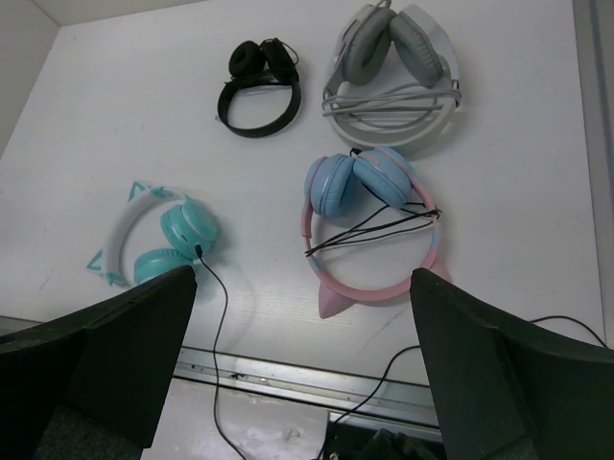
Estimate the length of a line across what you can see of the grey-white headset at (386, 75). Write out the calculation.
Actual size ~ 18.0 cm
Opposite edges: (330, 65), (458, 89)
Size in the image = sqrt((458 - 330)**2 + (89 - 65)**2) = 130 px
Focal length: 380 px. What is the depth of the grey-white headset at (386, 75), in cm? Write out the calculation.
Depth = focal length * actual size / size in the image = 380 * 18.0 / 130 = 52.6 cm
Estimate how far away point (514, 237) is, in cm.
46.2
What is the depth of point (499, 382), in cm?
7.7
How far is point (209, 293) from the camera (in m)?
0.556
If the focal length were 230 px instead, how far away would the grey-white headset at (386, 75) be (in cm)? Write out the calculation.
Depth = focal length * actual size / size in the image = 230 * 18.0 / 130 = 31.8 cm
